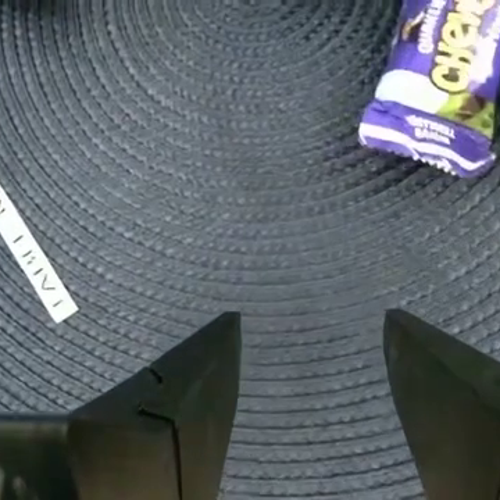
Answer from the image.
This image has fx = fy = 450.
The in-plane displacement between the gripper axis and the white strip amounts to 0.107 m left and 0.009 m up.
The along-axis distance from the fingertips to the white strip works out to 0.057 m.
